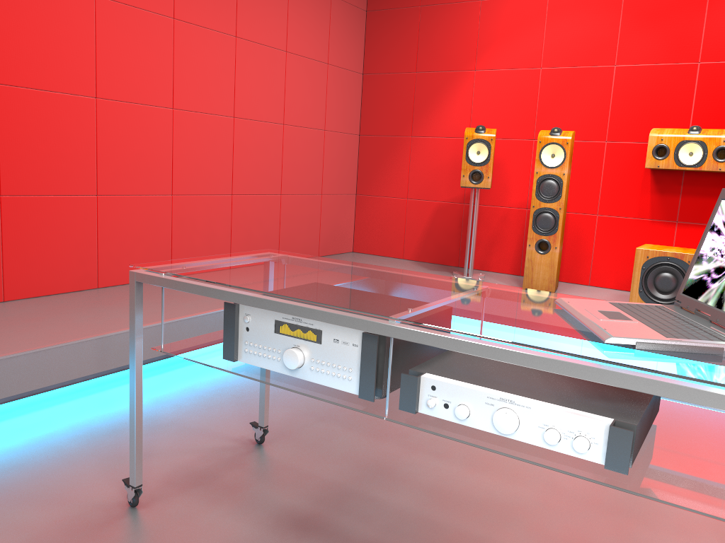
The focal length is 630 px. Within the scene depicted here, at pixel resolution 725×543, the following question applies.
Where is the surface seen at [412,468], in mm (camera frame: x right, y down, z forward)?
(166, 655, 2084)

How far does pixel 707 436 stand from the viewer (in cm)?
126

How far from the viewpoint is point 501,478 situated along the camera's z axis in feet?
6.74

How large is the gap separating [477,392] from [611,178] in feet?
11.6

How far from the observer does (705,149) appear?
3758 millimetres

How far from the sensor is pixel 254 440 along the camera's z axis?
2.22 meters

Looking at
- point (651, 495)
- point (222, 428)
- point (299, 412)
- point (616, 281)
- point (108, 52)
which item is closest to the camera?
point (651, 495)

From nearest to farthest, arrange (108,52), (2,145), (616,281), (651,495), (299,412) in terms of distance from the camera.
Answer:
(651,495), (299,412), (2,145), (108,52), (616,281)

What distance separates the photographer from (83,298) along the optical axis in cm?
315

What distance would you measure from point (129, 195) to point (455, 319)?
2.74 m

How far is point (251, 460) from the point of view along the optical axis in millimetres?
2072

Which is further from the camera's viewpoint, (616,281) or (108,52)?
(616,281)

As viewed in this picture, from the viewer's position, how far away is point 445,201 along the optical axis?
4954 mm

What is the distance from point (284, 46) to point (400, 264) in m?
1.82

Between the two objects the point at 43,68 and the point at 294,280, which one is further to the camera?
the point at 43,68

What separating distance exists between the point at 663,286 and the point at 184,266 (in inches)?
116

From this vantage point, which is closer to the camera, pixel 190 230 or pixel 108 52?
pixel 108 52

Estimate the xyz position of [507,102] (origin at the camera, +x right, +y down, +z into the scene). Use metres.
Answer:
(1.06, -1.24, 4.61)

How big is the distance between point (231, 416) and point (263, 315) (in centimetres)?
111

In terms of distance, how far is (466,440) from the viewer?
1.18 metres

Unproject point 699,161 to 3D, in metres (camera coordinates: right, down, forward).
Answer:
(2.03, -0.66, 3.77)

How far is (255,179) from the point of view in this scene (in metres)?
4.31

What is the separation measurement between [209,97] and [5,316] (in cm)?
181
